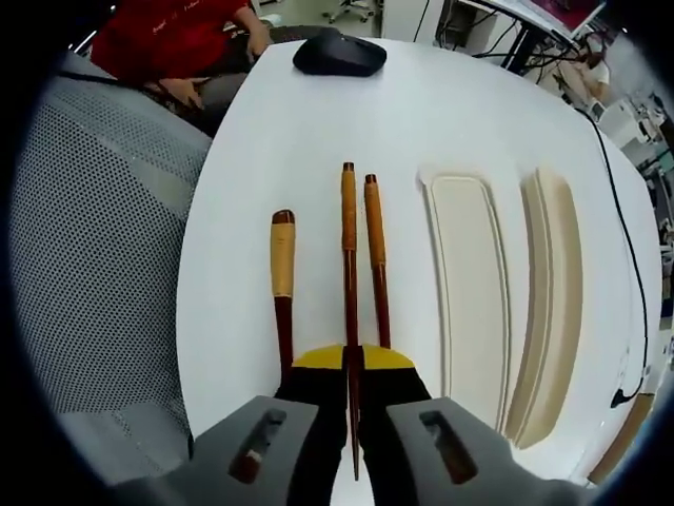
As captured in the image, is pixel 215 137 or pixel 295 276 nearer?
pixel 295 276

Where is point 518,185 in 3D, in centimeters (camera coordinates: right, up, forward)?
(14.4, 5.1, 14.5)

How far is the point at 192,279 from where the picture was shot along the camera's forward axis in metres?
0.14

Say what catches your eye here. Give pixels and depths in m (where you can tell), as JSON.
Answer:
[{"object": "black mouse", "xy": [339, 53], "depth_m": 0.156}, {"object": "mesh chair", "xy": [95, 263]}, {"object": "cream lid", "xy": [558, 286]}, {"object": "cream cutlery case tray", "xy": [469, 286], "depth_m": 0.128}]

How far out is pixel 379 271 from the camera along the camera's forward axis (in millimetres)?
130

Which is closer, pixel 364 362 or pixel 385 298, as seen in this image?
pixel 364 362

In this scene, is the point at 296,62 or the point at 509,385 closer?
the point at 509,385

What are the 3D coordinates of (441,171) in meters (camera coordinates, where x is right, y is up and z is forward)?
(0.068, 0.054, 0.147)

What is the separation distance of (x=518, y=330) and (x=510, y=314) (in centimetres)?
1.6

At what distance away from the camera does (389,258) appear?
0.441 feet

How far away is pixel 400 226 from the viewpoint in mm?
139

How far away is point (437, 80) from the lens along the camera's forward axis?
0.17 metres

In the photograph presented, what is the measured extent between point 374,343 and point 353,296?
31 mm

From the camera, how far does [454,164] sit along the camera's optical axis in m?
0.15

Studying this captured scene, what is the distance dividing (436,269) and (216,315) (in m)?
0.15

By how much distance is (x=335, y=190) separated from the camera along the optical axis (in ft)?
0.48

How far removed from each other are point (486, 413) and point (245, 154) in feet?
0.90

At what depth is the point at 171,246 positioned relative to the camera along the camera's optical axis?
149 millimetres
